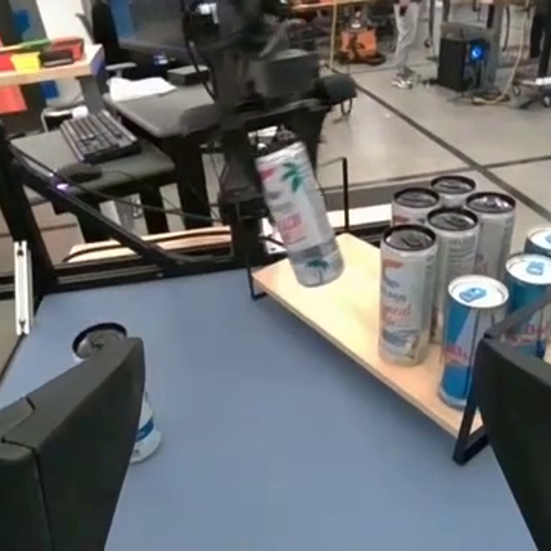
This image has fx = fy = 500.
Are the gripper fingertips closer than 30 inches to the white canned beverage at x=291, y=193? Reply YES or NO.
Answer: YES
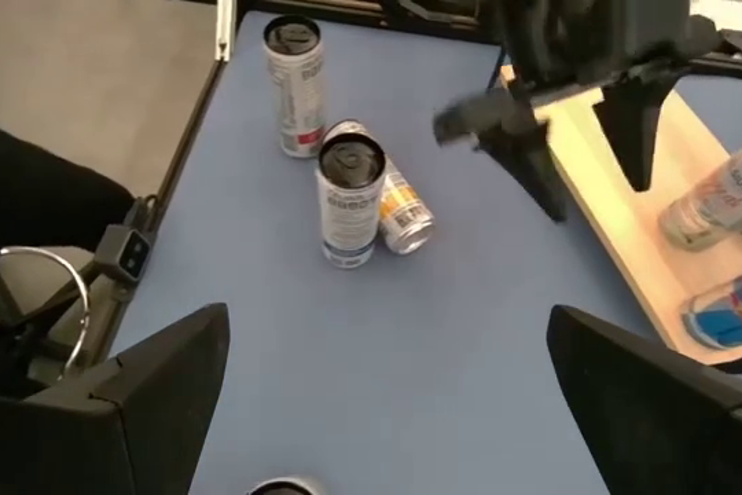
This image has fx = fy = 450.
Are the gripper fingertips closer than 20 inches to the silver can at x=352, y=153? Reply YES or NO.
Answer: YES
